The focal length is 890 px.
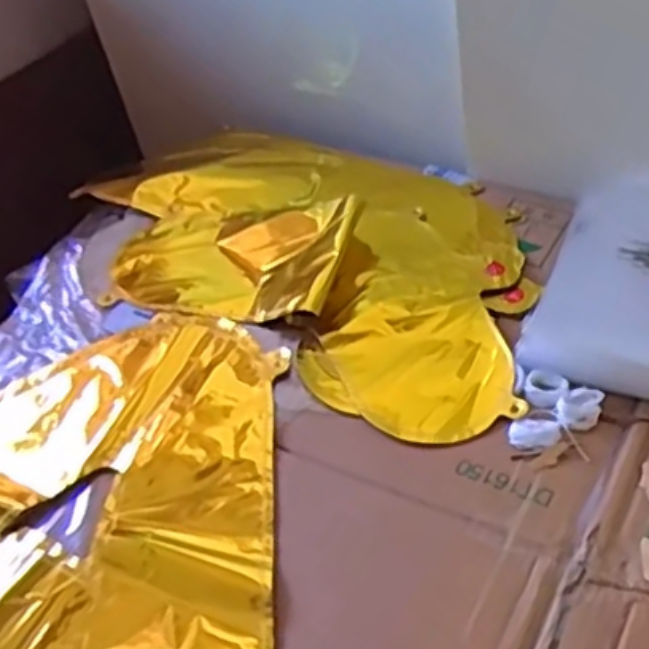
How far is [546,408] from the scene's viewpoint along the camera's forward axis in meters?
0.572

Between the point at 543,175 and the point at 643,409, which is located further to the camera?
the point at 543,175

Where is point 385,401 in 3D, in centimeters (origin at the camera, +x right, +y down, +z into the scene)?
(4.3, 5.2, 60.4)

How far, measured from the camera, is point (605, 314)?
60.0 cm

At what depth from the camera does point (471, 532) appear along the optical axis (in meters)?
0.524

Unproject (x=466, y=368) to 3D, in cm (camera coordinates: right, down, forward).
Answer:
(9.9, 3.0, 60.7)

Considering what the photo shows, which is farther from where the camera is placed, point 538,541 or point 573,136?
point 573,136

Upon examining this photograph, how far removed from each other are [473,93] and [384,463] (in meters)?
0.332

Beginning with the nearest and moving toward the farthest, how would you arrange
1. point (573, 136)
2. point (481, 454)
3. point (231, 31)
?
point (481, 454)
point (573, 136)
point (231, 31)

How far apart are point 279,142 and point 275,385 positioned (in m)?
0.299

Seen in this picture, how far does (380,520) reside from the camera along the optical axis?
21.26 inches

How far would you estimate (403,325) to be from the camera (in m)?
0.649

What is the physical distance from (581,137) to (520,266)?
12.2 centimetres

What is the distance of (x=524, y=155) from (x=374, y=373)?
0.243m

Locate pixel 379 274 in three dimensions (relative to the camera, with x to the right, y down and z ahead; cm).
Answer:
(4.4, -3.9, 69.4)

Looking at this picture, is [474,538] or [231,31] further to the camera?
[231,31]

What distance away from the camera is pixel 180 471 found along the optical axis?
59.0 centimetres

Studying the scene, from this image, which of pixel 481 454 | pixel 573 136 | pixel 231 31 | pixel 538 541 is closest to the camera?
pixel 538 541

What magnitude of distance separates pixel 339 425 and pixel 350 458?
0.030 m

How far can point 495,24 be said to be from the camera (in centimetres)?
67.6

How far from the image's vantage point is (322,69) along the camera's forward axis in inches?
38.22

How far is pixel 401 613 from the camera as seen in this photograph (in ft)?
1.636

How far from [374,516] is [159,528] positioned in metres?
0.130
